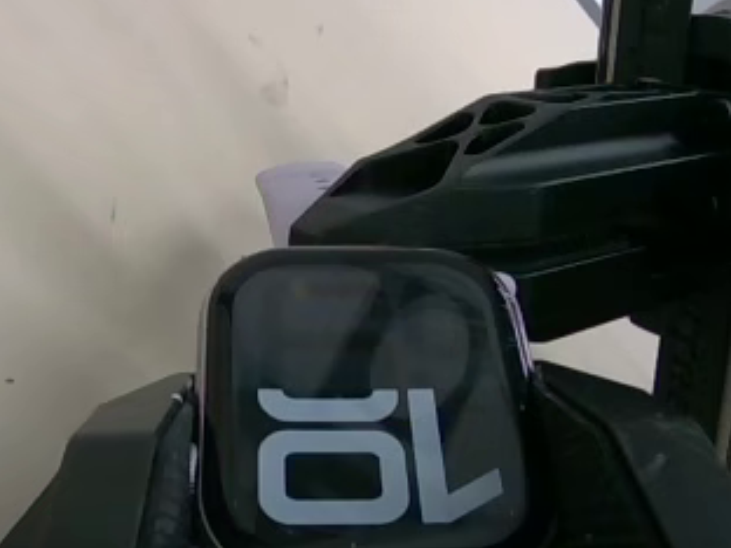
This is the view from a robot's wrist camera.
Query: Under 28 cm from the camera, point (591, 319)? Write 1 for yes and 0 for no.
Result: 1
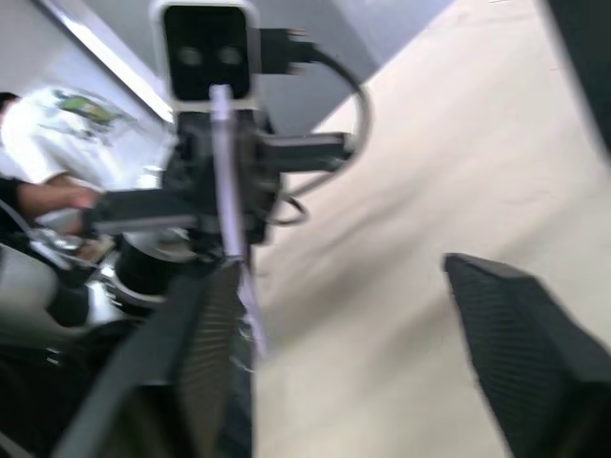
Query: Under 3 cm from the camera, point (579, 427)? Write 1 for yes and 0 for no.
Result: 0
